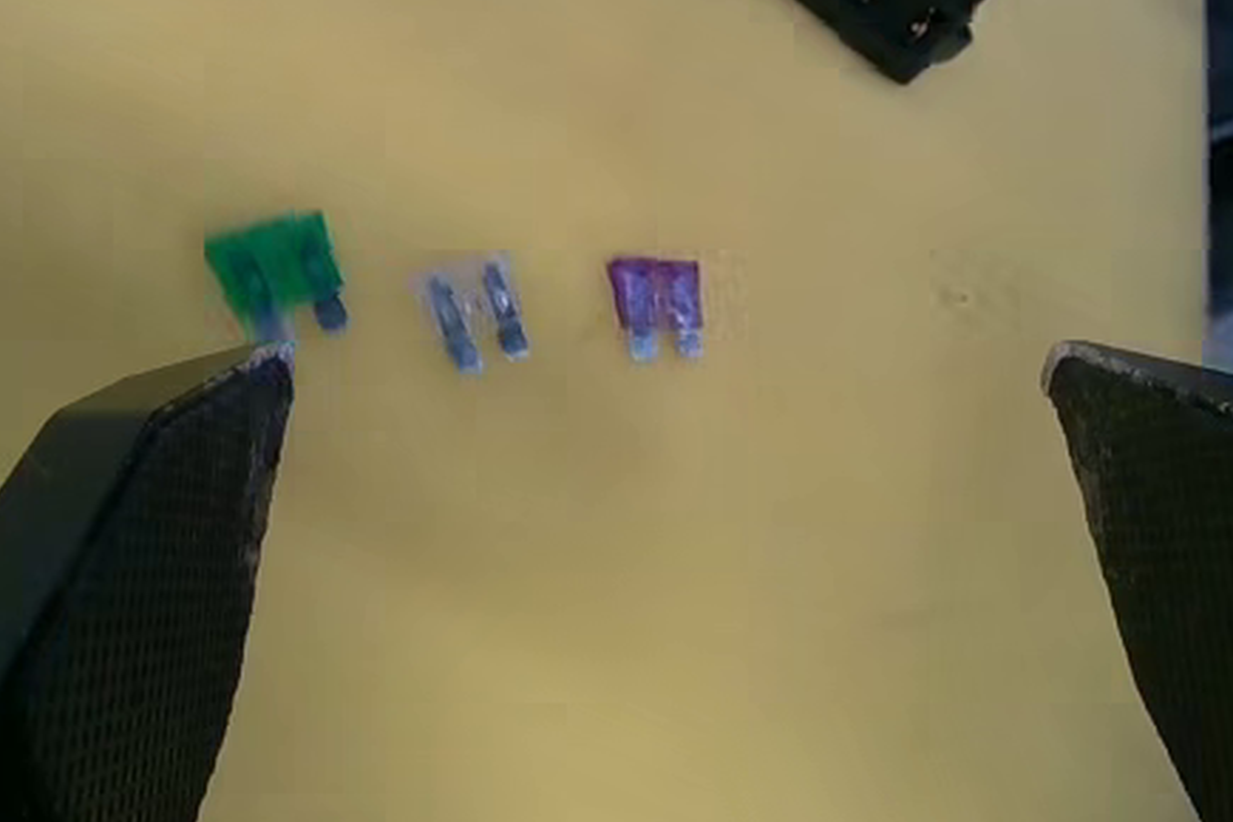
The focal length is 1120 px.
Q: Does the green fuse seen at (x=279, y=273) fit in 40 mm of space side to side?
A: Yes.
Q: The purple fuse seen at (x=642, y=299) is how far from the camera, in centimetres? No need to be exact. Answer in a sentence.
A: The camera is separated from the purple fuse seen at (x=642, y=299) by 20 cm.
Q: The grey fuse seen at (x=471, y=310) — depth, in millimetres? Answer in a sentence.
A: From the lens, the grey fuse seen at (x=471, y=310) is about 185 mm away.
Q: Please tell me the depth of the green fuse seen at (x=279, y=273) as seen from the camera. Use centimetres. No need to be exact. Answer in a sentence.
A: Looking through the camera, the green fuse seen at (x=279, y=273) is about 17 cm away.
